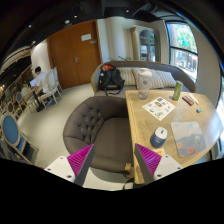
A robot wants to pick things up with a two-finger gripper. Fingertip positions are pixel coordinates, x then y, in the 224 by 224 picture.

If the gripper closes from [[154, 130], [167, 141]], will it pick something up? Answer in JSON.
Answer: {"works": true}

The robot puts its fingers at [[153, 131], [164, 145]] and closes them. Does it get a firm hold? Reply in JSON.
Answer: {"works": true}

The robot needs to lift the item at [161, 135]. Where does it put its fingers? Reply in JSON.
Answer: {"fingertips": [[150, 133], [166, 142]]}

